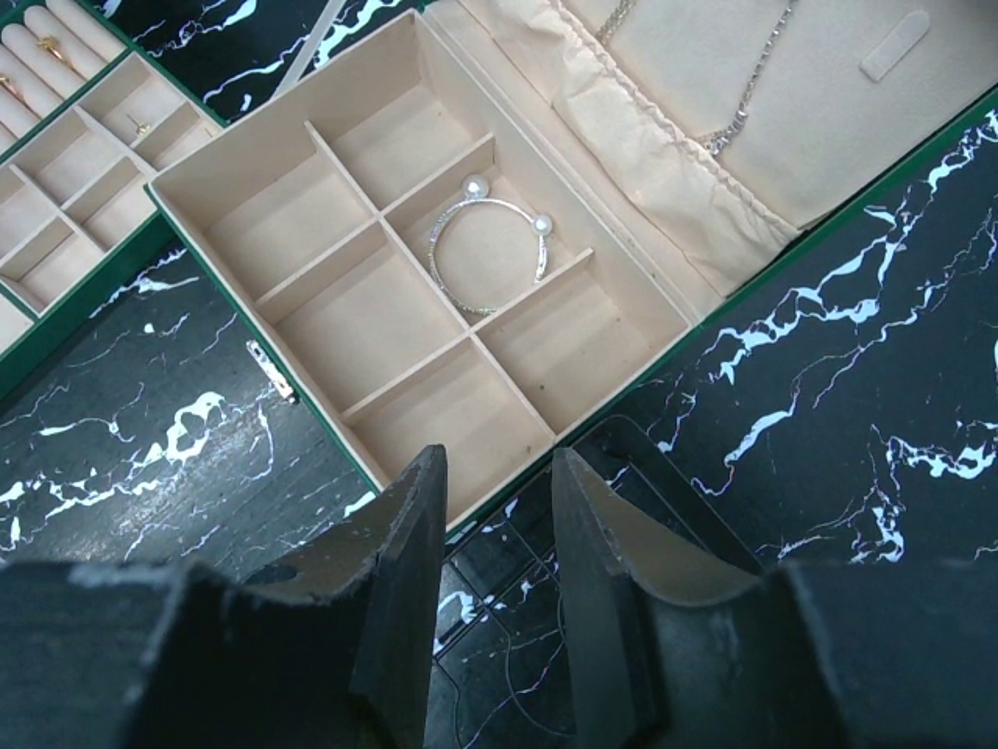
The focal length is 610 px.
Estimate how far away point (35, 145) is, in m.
0.340
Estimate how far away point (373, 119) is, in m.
0.367
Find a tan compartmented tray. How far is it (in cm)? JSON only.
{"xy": [74, 198], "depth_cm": 33.5}
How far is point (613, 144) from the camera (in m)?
0.287
